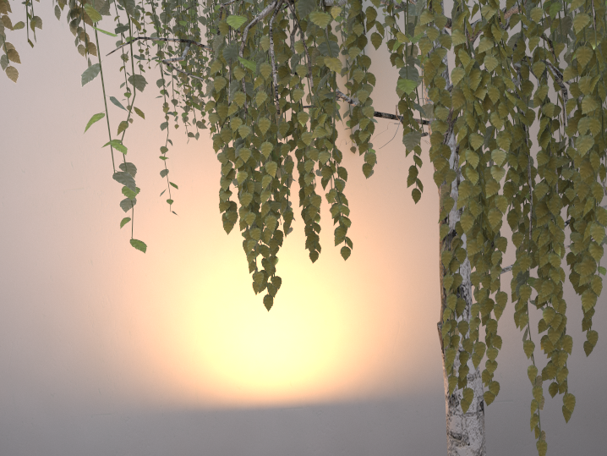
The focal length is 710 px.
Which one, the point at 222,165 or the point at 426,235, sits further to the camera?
the point at 426,235

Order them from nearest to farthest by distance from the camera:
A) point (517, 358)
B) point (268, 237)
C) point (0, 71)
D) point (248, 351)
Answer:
point (268, 237) < point (517, 358) < point (248, 351) < point (0, 71)

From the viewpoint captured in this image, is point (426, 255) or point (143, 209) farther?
point (143, 209)

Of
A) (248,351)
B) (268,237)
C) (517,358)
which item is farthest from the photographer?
(248,351)

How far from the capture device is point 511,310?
2371 millimetres

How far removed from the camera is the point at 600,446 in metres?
2.27

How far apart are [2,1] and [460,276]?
2.70 feet

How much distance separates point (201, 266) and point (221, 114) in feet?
5.57

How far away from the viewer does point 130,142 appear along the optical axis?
2.90 meters

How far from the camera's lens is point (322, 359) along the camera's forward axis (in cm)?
265

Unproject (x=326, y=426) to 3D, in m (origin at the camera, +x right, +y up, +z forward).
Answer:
(0.09, -0.74, 2.66)

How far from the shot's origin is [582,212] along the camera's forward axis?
786 millimetres

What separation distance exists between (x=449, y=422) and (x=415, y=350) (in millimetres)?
626

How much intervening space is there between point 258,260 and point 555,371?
191 centimetres

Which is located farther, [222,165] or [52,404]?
[52,404]

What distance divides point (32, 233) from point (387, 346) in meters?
1.47

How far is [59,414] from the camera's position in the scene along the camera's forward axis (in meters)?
3.10

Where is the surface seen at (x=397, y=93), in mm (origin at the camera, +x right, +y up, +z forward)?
(143, 212, 1138)

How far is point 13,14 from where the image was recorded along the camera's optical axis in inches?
120

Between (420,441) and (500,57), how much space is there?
197cm

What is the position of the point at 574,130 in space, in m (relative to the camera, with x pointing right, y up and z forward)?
(0.30, 0.11, 0.78)

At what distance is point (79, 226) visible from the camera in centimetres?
301

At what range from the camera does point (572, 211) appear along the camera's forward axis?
3.22ft
